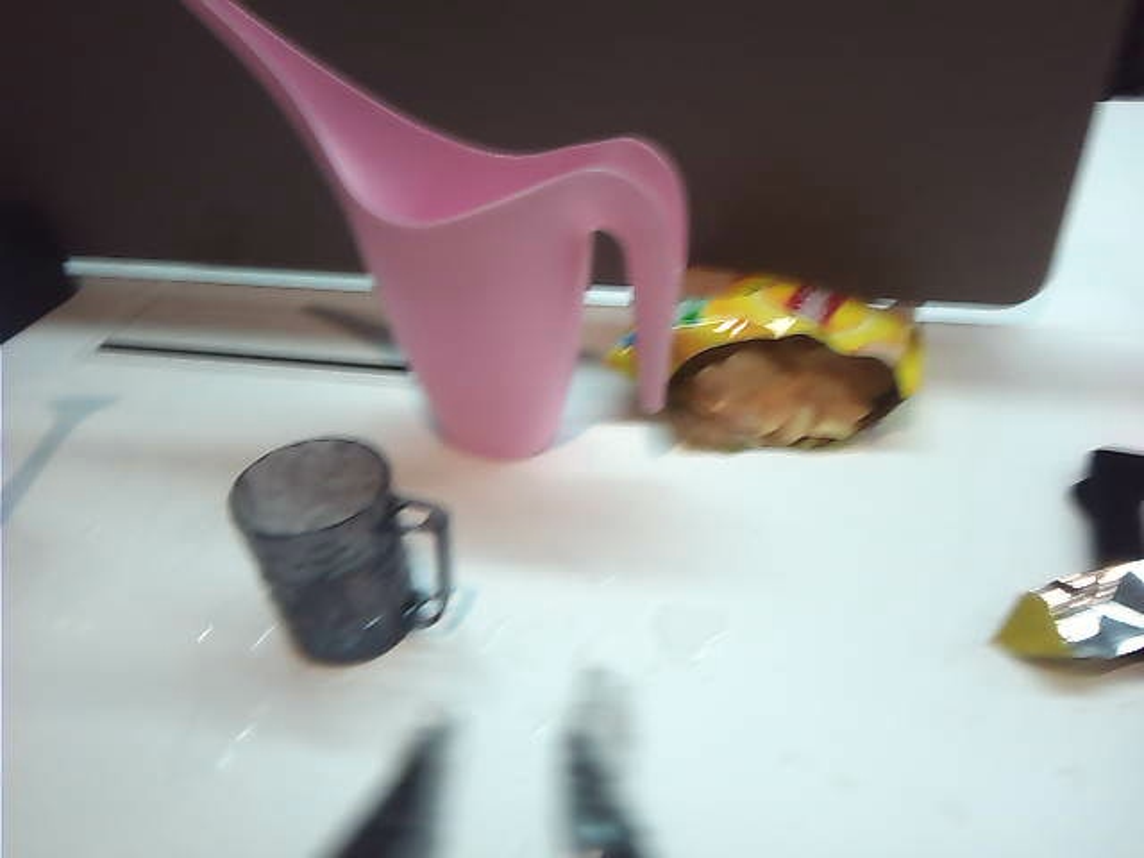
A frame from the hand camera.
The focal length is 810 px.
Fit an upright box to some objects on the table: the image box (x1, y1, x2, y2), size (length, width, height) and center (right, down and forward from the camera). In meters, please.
black object: [231, 438, 450, 663]; [0.128, 0.079, 0.096]; [-0.109, 0.054, 0.444] m

